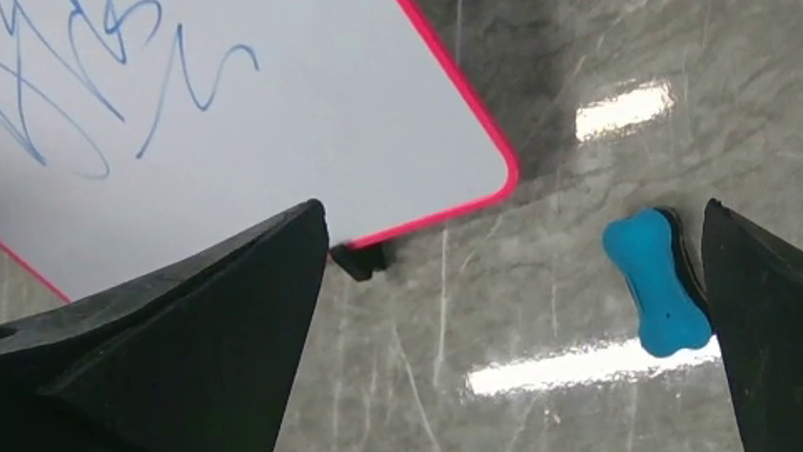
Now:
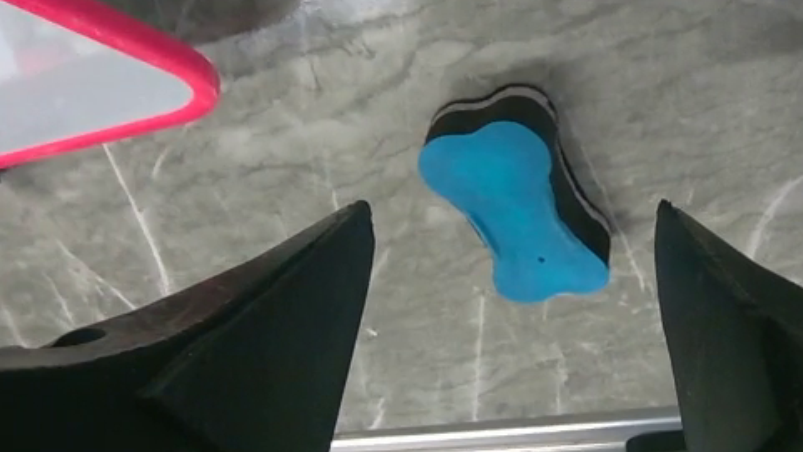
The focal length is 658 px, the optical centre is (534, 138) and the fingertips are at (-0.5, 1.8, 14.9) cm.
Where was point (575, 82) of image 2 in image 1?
[691, 206]
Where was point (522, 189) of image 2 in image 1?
[656, 255]
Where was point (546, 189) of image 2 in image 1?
[670, 255]
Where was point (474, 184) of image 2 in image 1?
[631, 252]
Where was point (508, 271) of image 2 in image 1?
[648, 325]
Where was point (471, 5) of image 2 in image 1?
[639, 162]
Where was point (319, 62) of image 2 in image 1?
[562, 195]
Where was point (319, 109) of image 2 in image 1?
[557, 224]
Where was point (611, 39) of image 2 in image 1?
[709, 179]
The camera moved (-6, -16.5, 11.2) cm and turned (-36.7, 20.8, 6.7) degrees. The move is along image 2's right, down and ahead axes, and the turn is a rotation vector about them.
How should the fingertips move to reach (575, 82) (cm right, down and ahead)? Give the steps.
Match in image 1: (691, 206)
Lens distortion: small
With the camera's turn undone = (691, 206) rotated by (36.7, -20.8, -6.7) degrees = (425, -263)
Shift in y = -263 − 82 = -345 px
Pixels from centre = -263 − 138 = -401 px
Depth = (focal length × move down − pixels from centre × move ahead) ÷ shift = (658 × (-16.5) − (-401) × 11.2) ÷ (-345) = (-10857 − (-4491.2)) ÷ (-345) = -6365.8 ÷ (-345) = 18.5 cm
Right of the camera = (x − centre x) × depth ÷ focal length = (575 − 534) × 18.5 ÷ 658 = 1.2 cm
Down from the camera = (y − centre y) × depth ÷ focal length = (82 − 138) × 18.5 ÷ 658 = -1.6 cm
From the fingertips = (right, down, depth) − fingertips = (1.2, -1.6, 18.5) − (-0.5, 1.8, 14.9) = (1.7, -3.4, 3.6) cm
Between the fingers? no
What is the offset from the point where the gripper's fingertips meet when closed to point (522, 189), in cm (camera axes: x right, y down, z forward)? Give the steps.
Match in image 1: (656, 255)
Lens distortion: small
With the camera's turn undone = (656, 255) rotated by (36.7, -20.8, -6.7) degrees = (392, -198)
Shift in y = -198 − 189 = -387 px
Pixels from centre = -198 − 138 = -336 px
Depth = (focal length × move down − pixels from centre × move ahead) ÷ shift = (658 × (-16.5) − (-336) × 11.2) ÷ (-387) = (-10857 − (-3763.2)) ÷ (-387) = -7093.8 ÷ (-387) = 18.3 cm
Right of the camera = (x − centre x) × depth ÷ focal length = (522 − 534) × 18.3 ÷ 658 = -0.3 cm
Down from the camera = (y − centre y) × depth ÷ focal length = (189 − 138) × 18.3 ÷ 658 = 1.4 cm
From the fingertips = (right, down, depth) − fingertips = (-0.3, 1.4, 18.3) − (-0.5, 1.8, 14.9) = (0.2, -0.4, 3.4) cm
Between the fingers? no
